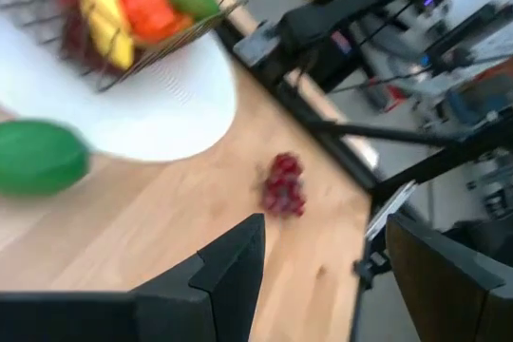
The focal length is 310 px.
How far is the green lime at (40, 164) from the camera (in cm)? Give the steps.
Actual size ~ 6.4 cm
Endpoints: (40, 121), (40, 194)
Size in pixels = 194 - 121 = 73 px
Depth = focal length * actual size / size in pixels = 310 * 6.4 / 73 = 27.2 cm
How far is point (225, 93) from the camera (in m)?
0.53
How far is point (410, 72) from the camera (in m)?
1.23
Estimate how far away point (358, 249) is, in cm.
59.8
